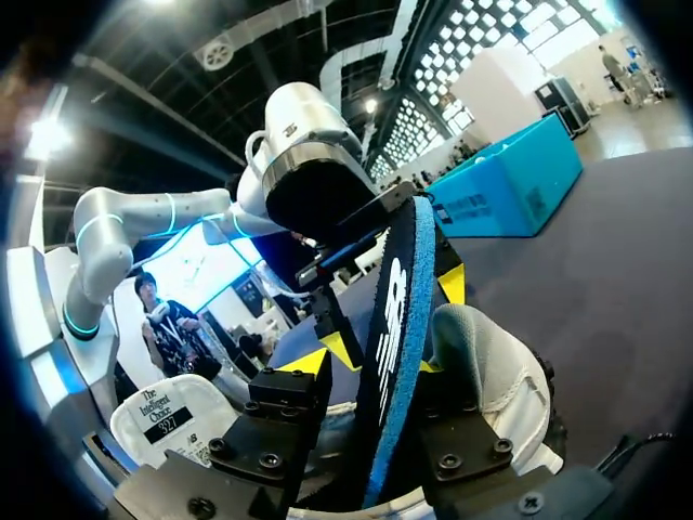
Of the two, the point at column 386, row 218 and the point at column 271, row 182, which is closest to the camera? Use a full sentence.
Out of the point at column 386, row 218 and the point at column 271, row 182, closest to the camera is the point at column 271, row 182.

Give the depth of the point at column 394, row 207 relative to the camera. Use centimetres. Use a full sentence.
In this image, the depth of the point at column 394, row 207 is roughly 16.8 centimeters.

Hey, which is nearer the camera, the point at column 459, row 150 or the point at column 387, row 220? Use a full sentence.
Comparing the point at column 459, row 150 and the point at column 387, row 220, the smaller distance from the camera belongs to the point at column 387, row 220.

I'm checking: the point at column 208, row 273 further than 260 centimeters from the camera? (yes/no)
No.

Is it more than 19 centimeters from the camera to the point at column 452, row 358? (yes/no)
No.

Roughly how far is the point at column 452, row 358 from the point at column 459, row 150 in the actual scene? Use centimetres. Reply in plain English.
Straight-line distance, the point at column 452, row 358 to the point at column 459, row 150: 745.1 centimeters.

